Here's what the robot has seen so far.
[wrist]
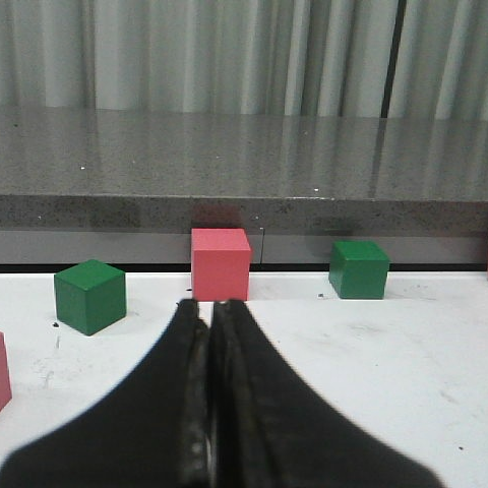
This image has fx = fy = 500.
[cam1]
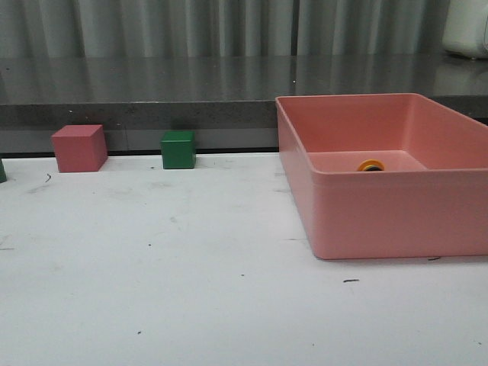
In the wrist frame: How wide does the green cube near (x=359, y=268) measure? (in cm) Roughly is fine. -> The green cube near (x=359, y=268): about 6 centimeters.
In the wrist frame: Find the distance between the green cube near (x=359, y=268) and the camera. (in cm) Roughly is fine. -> Maybe 54 centimeters.
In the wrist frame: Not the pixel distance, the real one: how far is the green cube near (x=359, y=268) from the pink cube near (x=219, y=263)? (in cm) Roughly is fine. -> The distance is about 15 centimeters.
